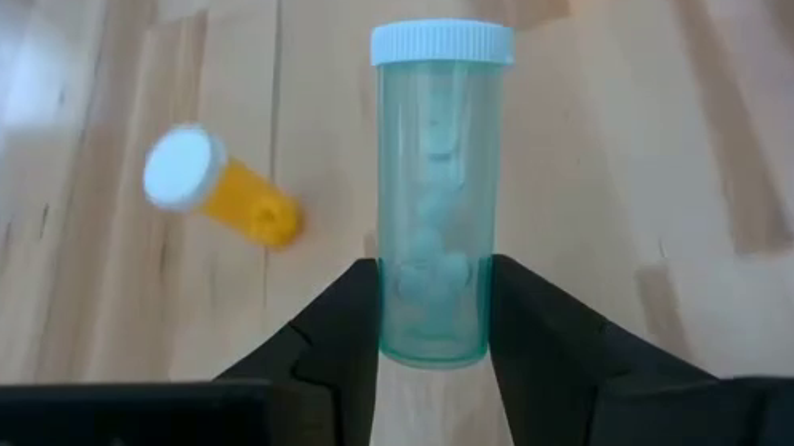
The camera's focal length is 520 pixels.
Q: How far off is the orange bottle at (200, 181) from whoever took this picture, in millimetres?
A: 156
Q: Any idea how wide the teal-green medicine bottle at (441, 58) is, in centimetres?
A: 2.2
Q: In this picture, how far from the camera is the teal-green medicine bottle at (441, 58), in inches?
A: 3.4
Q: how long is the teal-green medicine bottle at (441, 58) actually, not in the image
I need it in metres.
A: 0.064
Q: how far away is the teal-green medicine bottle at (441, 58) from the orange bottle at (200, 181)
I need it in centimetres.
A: 9.7
